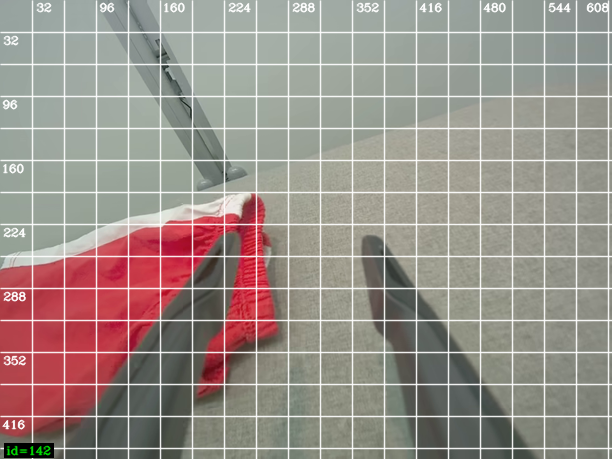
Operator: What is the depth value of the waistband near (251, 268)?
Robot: 19.1 cm
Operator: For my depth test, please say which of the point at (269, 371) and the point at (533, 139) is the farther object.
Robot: the point at (533, 139)
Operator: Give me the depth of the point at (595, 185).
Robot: 18.6 cm
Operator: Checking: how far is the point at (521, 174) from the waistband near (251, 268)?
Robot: 19.1 cm
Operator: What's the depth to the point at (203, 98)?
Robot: 56.9 cm
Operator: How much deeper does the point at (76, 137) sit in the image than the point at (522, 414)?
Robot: 46.8 cm
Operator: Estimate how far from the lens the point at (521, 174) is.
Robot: 21.0 cm
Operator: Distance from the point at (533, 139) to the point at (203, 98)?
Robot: 52.2 cm
